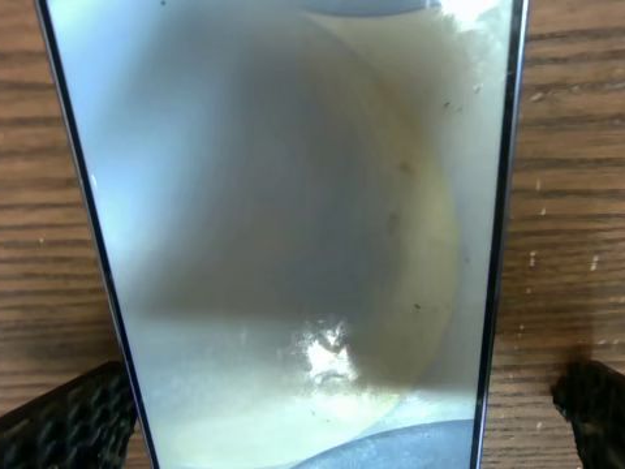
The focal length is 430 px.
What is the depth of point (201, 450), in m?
0.095
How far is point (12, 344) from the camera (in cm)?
9.6
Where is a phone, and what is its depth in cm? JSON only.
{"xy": [292, 124], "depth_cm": 7.3}
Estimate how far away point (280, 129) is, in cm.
7.3
